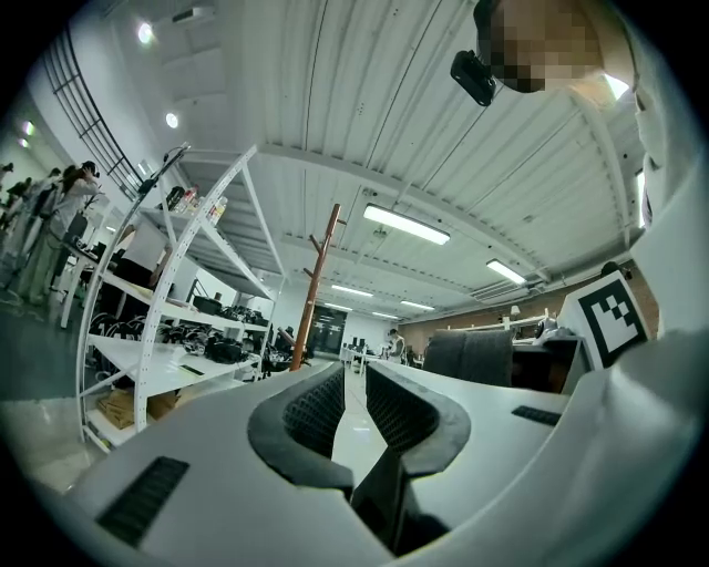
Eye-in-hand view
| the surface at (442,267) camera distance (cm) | 338.4 |
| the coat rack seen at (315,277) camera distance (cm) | 67.0 |
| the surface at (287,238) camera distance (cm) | 331.7 |
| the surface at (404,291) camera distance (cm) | 491.9 |
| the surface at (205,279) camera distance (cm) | 400.9 |
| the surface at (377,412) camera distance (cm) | 8.7 |
